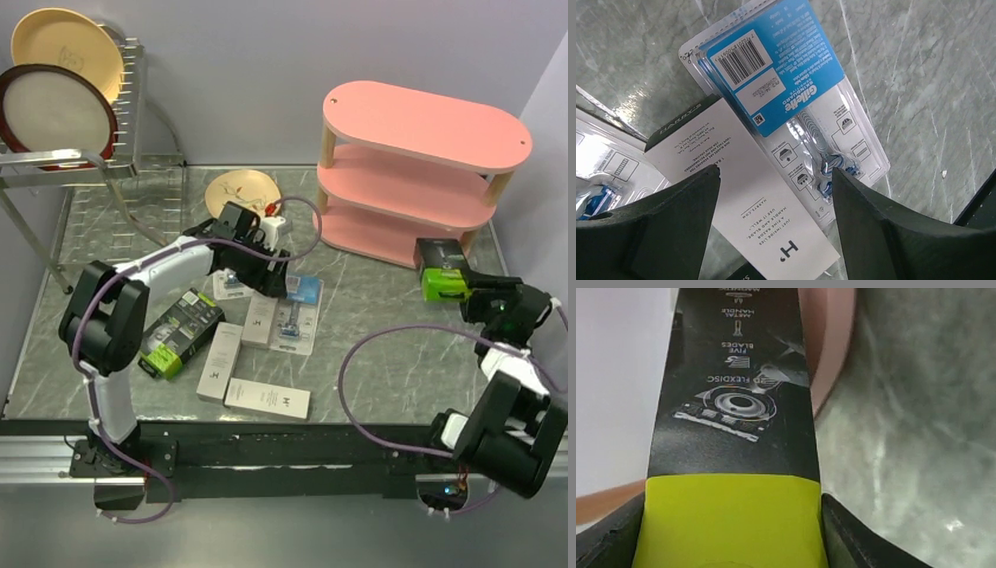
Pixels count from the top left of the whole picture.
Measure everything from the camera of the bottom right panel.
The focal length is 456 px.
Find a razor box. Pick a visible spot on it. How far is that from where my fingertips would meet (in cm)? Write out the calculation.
Where the fingertips would meet: pixel (735, 504), depth ≈ 14.9 cm
Razor box: pixel (733, 439), depth ≈ 13.8 cm
Ahead = object depth - fingertip depth = 13.8 - 14.9 = -1.1 cm
Right of the fingertips ≈ 0.0 cm
Down from the fingertips ≈ -2.1 cm
Total distance = √(ahead² + right² + down²) = √((-1.1)² + 0.0² + (-2.1)²) = 2.4 cm
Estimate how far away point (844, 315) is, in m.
0.226
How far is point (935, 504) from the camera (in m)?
0.225
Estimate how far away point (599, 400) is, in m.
0.649
